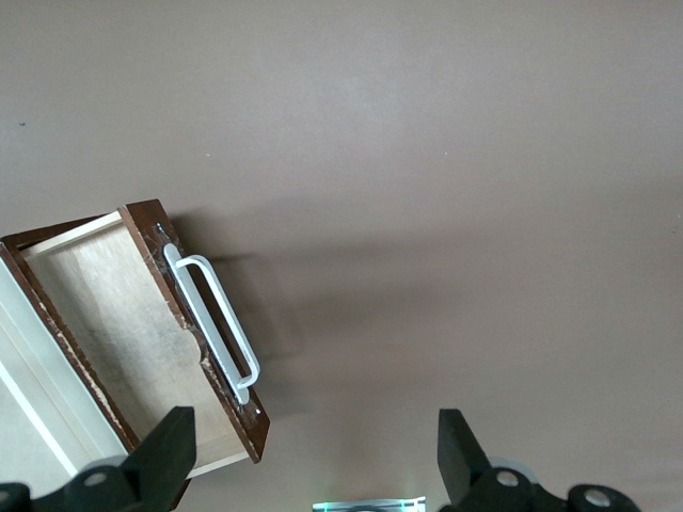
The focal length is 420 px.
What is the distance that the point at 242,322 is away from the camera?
65.0 centimetres

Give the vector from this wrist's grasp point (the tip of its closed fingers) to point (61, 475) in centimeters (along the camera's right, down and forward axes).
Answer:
(-26.1, 15.3, 23.4)

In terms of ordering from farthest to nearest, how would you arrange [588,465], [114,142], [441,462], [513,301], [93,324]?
[588,465]
[513,301]
[114,142]
[93,324]
[441,462]

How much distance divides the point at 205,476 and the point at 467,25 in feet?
2.71

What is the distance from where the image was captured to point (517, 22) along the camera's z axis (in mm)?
525

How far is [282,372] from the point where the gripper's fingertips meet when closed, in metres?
0.53

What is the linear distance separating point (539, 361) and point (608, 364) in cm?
11.1

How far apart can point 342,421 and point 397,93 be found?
1.713 ft

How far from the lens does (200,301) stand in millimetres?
485

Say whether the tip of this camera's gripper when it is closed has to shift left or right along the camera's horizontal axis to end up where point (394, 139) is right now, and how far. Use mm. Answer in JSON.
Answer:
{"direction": "right", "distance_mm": 80}

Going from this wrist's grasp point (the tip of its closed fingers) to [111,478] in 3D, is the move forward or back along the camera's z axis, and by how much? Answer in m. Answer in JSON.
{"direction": "back", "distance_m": 0.063}

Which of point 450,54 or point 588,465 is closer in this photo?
point 450,54

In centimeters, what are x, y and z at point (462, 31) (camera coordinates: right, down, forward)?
(15.2, -29.7, 52.9)

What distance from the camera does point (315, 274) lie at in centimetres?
62.5

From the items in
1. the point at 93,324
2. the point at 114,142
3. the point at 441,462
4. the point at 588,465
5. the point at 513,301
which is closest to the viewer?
the point at 441,462

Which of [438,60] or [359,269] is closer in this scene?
[438,60]

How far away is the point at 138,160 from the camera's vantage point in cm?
58.4

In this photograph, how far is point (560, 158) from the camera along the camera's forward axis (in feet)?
1.87

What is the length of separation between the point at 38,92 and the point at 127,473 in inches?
25.39

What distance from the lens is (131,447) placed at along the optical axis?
18.13 inches

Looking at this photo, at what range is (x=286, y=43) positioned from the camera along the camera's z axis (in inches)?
21.15

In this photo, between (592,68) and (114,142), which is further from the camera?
(114,142)

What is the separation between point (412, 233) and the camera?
605 millimetres

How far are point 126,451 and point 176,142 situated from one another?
396 millimetres

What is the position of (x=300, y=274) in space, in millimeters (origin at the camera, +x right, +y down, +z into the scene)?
(-67, 19, 626)

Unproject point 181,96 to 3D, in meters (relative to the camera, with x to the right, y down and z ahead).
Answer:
(-0.221, -0.225, 0.558)

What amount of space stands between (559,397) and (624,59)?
19.91 inches
